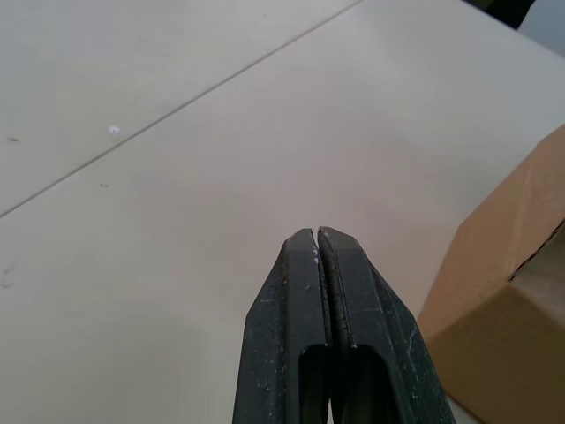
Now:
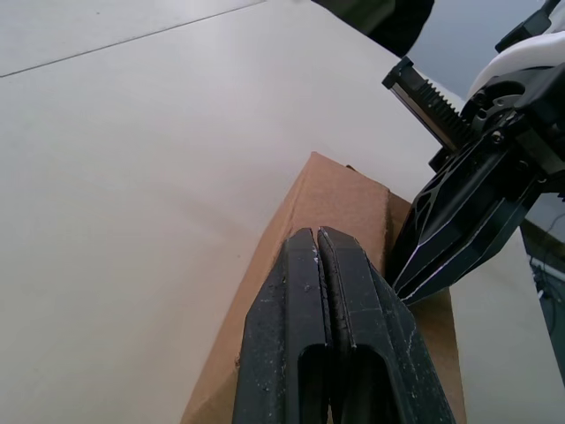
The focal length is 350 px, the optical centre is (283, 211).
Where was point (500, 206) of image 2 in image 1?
out of view
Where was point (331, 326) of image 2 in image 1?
on the gripper
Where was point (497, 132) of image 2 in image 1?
out of view
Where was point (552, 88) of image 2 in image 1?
out of view
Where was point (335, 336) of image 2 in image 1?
on the gripper
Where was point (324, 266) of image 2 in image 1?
on the gripper
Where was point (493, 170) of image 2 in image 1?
out of view
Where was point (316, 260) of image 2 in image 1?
on the gripper
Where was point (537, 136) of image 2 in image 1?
out of view
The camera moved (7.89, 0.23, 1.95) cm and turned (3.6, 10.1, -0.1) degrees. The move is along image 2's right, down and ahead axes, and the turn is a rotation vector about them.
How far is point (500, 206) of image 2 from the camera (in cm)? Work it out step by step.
Match in image 1: out of view, so can't triangulate
Depth ≈ 11.2 cm
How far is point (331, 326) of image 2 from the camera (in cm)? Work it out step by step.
Match in image 1: it moves with the camera, so can't triangulate
Depth ≈ 6.2 cm
